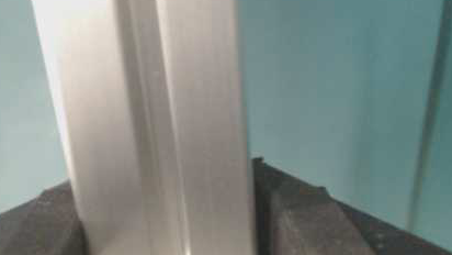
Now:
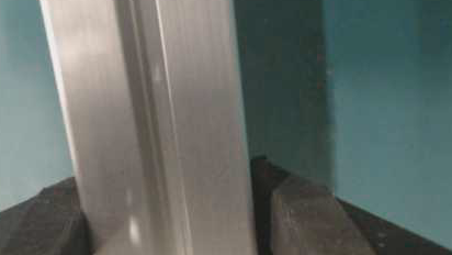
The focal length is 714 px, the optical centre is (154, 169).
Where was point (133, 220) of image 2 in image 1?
moved
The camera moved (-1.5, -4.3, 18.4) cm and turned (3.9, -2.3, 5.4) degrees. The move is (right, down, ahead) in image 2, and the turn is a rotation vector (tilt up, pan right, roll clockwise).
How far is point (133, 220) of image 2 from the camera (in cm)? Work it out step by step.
Match in image 1: it moved, so can't triangulate
Estimated depth ≈ 12.4 cm
